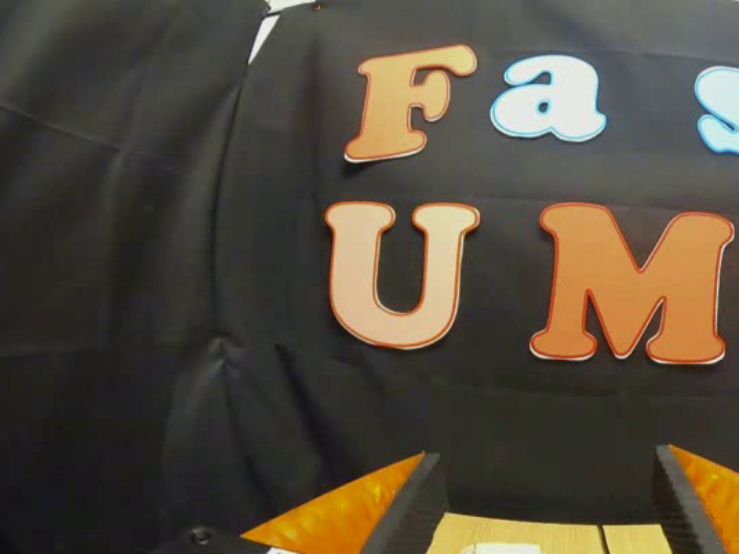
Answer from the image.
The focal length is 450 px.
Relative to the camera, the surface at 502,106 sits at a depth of 83.7 centimeters.
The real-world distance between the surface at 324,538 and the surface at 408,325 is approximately 77.9 centimeters.
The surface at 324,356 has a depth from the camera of 95.8 centimeters.
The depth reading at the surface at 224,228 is 101.0 centimeters.
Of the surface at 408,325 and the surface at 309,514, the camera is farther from the surface at 408,325.
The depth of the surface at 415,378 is 85.7 centimeters.
